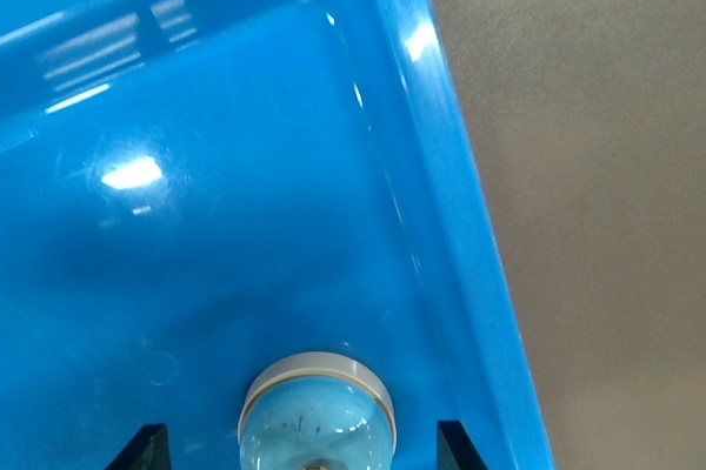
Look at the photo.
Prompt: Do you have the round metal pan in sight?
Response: No

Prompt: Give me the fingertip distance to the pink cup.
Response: I don't see the pink cup anywhere in the frame.

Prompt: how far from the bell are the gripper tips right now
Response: roughly 0.8 cm

